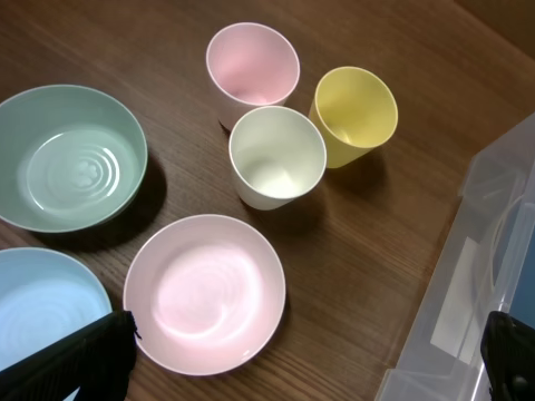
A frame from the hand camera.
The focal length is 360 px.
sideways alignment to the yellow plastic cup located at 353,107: right: 4.2 centimetres
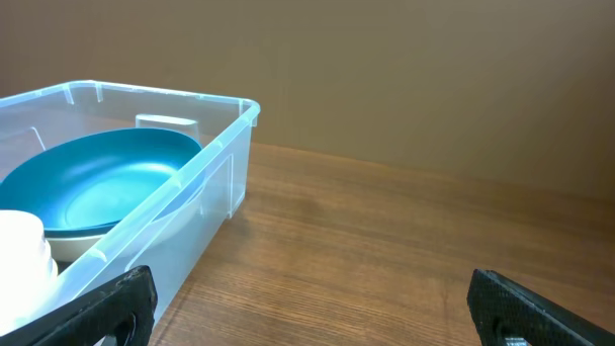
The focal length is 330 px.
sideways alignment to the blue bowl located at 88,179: left: 29.1 centimetres
